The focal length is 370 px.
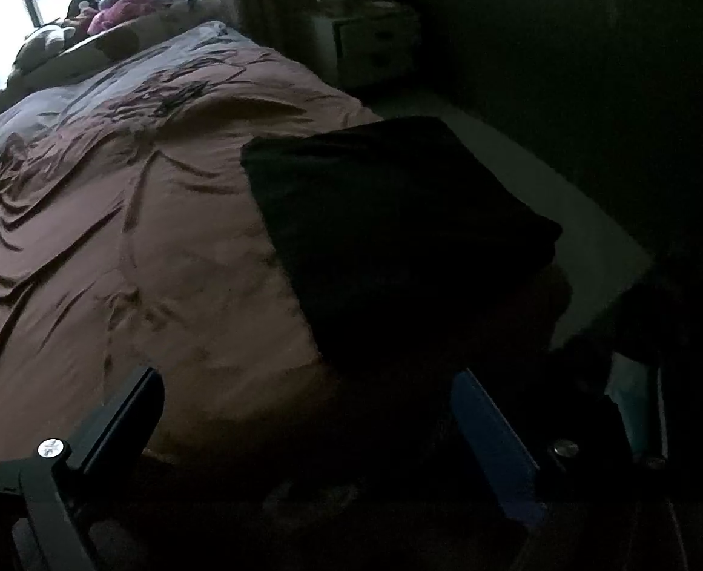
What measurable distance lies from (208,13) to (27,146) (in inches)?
37.25

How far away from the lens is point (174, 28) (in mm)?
1118

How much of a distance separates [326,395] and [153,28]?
148.2 cm

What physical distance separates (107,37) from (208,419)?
57.03 inches

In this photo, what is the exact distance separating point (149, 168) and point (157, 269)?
0.731ft

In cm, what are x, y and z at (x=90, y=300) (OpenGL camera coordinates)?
(-28.4, -1.9, -35.4)

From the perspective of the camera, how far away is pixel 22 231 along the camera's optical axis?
0.444 m

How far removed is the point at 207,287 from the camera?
0.361 metres

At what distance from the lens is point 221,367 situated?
310mm

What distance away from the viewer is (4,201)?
1.635 feet

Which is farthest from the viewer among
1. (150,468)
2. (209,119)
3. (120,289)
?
(209,119)

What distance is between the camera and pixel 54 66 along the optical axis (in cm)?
91.1

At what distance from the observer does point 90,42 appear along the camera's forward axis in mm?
951

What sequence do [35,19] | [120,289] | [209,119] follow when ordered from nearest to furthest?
1. [120,289]
2. [209,119]
3. [35,19]

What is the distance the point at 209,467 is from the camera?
10.96 inches

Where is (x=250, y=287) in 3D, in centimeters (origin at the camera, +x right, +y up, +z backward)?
(-9.5, -0.3, -35.9)

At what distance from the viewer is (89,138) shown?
1.872ft

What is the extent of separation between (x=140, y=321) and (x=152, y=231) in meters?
0.132

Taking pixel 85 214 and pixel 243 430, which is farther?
pixel 85 214

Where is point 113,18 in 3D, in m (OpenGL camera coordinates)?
(-0.883, 1.034, -1.003)

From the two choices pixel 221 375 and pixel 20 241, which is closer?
pixel 221 375

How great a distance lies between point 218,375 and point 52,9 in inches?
78.64

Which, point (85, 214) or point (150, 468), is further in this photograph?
point (85, 214)
